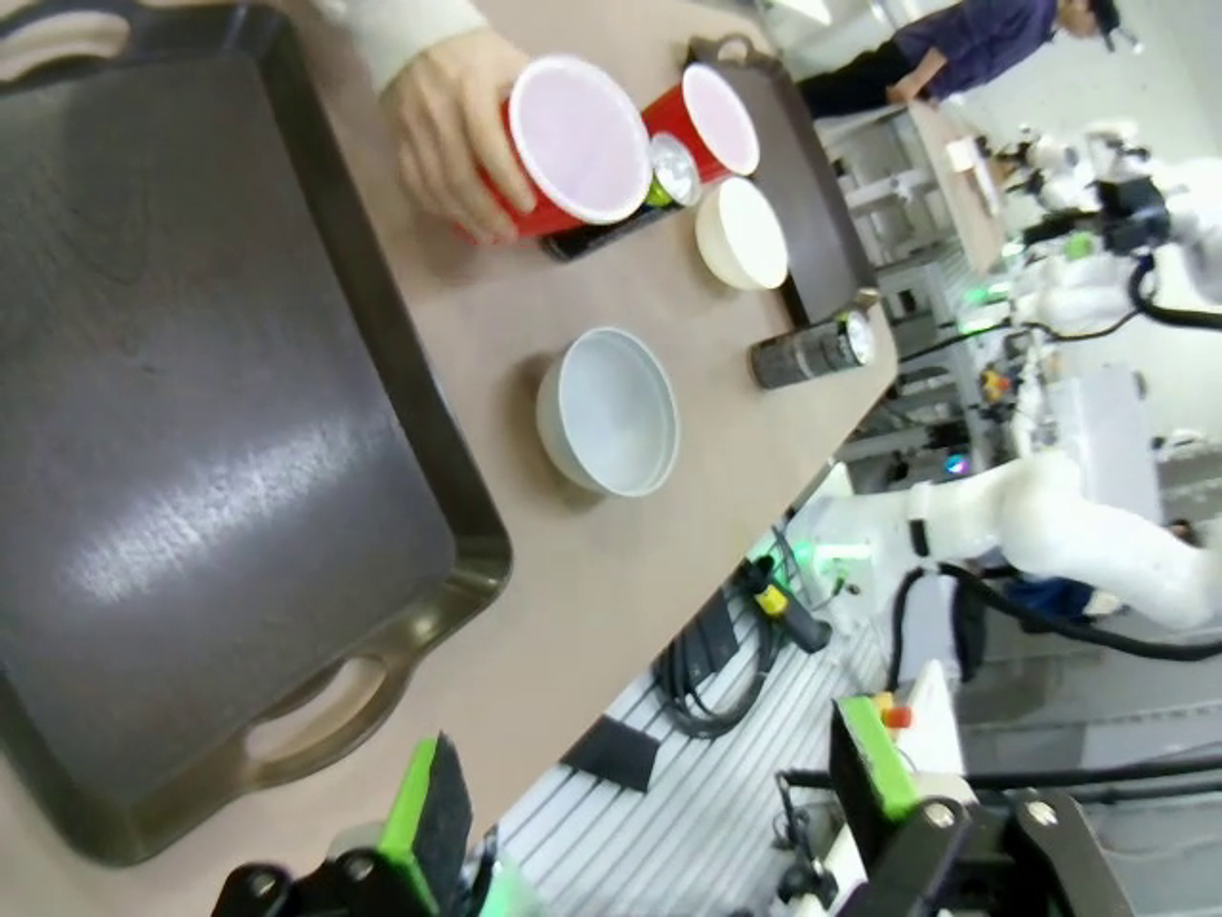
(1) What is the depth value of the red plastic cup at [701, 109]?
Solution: 18.2 in.
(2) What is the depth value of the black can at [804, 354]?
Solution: 23.9 in.
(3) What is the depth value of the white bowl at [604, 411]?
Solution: 19.0 in.
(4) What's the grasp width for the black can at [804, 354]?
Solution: 1.7 in.
